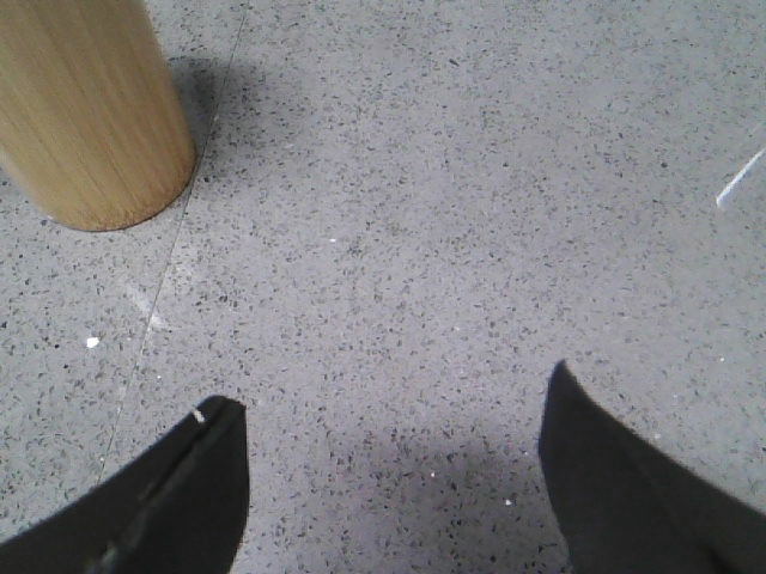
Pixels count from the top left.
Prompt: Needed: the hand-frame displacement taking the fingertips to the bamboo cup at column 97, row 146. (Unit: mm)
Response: 114 to the left / 36 up / 135 forward

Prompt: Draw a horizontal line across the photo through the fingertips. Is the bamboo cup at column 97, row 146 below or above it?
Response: above

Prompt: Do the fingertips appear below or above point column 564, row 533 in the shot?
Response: above

